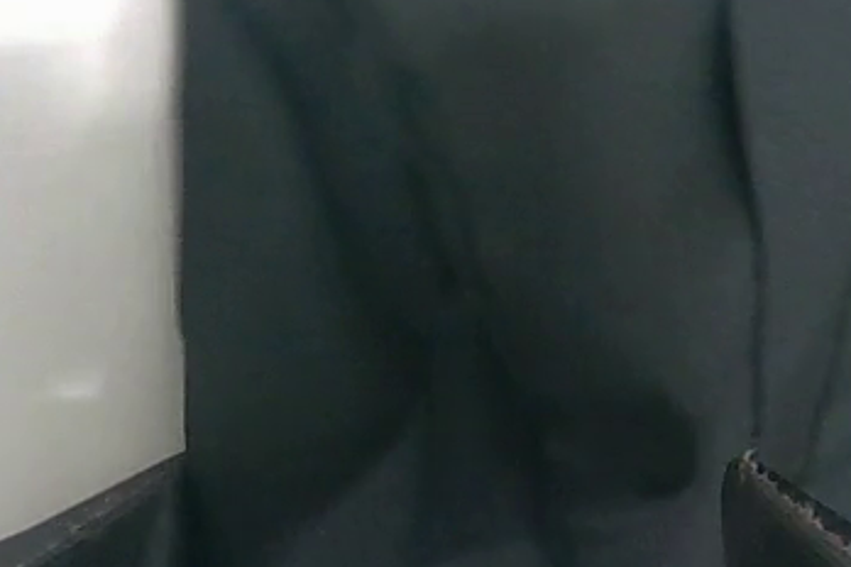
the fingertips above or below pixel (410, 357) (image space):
below
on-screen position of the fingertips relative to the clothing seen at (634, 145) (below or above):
below
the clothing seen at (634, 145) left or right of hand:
right
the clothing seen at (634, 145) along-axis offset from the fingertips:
0.027 meters
